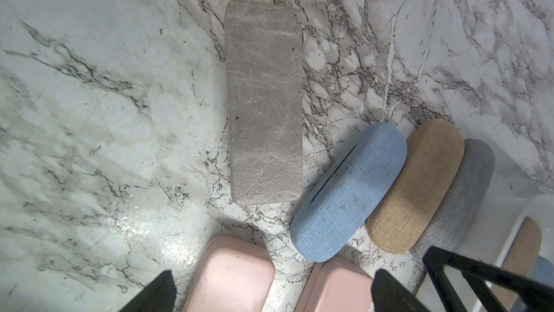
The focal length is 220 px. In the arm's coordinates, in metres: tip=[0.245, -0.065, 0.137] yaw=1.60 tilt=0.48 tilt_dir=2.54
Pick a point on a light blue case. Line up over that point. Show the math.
Light blue case: pixel (341, 202)
Spot straight below the gripper: (231, 200)
Error right in the picture: about 0.099 m
Error up in the picture: about 0.000 m
Picture right, in the arm's axes = (cos(yaw), sin(yaw)) = (cos(1.60), sin(1.60)) = (-0.029, 1.000)
Picture up, in the arm's axes = (-sin(yaw), cos(yaw)) = (-1.000, -0.029)
Move = error right * picture right + error up * picture up = 0.099 * (-0.029, 1.000) + 0.000 * (-1.000, -0.029) = (-0.003, 0.099) m
New position = tip + move = (0.245, -0.065) + (-0.003, 0.099) = (0.242, 0.034) m
Distance to move = sqrt((-0.003)^2 + 0.099^2) = 0.099 m
Lined up to begin with (within 0.02 m)? 0.099 >= 0.02, so no
